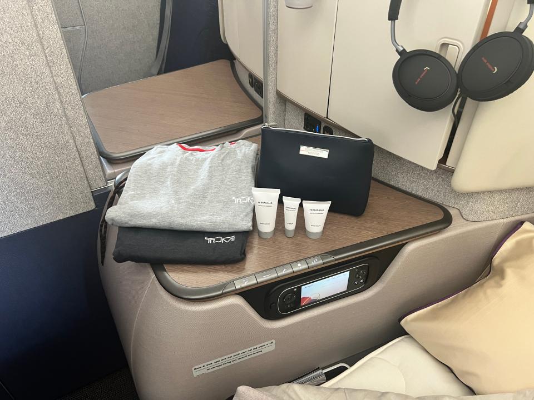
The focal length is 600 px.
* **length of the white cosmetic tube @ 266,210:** 7.6 cm
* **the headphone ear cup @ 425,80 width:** 8.4 cm
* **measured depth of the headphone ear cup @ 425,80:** 85.4 cm
